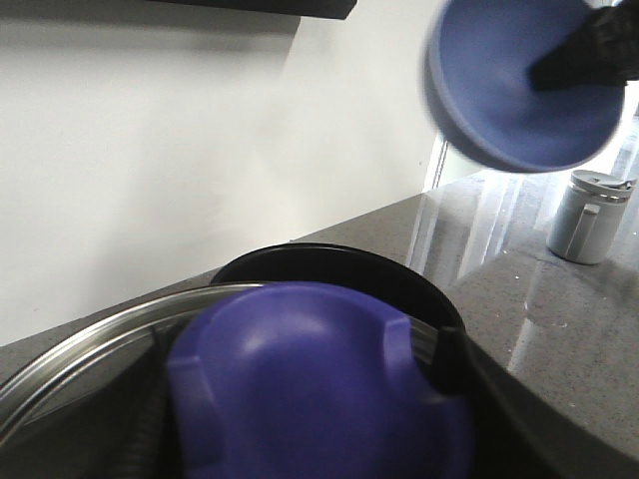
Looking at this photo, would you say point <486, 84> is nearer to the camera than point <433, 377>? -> No.
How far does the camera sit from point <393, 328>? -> 10.4 cm.
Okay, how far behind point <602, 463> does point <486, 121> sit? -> 30.5 cm.
